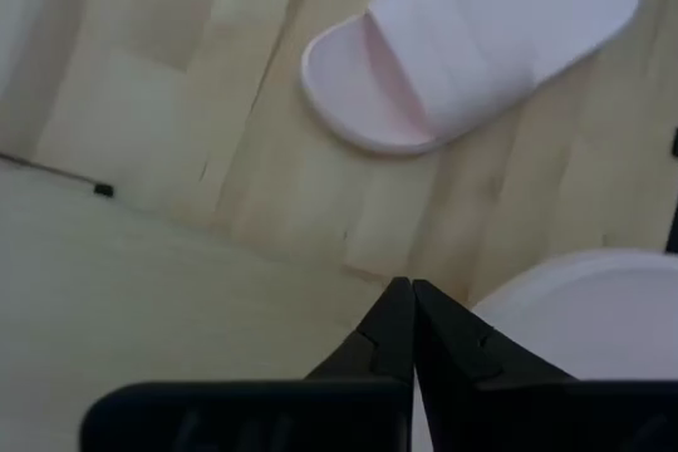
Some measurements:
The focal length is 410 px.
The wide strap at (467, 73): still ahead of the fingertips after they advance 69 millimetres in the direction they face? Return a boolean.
true
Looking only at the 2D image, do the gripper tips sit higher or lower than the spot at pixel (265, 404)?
higher
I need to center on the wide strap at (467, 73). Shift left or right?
right
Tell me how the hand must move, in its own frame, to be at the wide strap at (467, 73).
46 millimetres right; 61 millimetres up; 167 millimetres forward
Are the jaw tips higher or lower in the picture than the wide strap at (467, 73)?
lower
